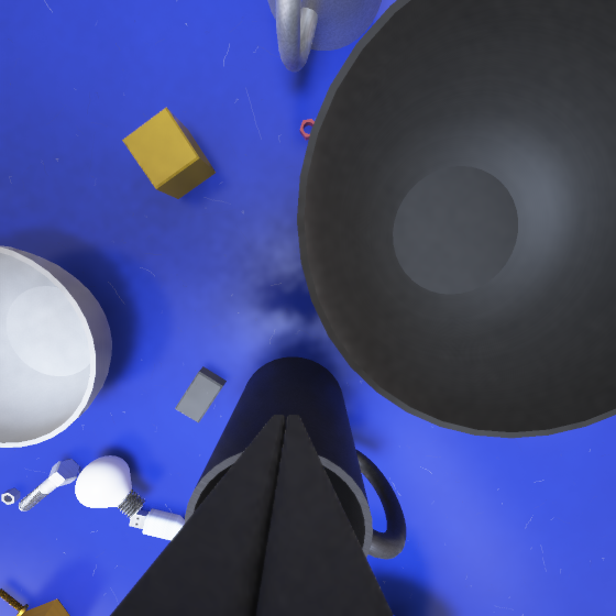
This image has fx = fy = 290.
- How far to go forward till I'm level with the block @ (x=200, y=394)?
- ~8.5 cm
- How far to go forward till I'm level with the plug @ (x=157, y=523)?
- ~9.0 cm
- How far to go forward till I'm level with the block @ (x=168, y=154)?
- ~6.0 cm
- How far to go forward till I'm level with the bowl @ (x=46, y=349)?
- ~9.1 cm
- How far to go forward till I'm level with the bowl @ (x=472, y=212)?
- ~8.8 cm
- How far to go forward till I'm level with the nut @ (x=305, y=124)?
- ~8.6 cm
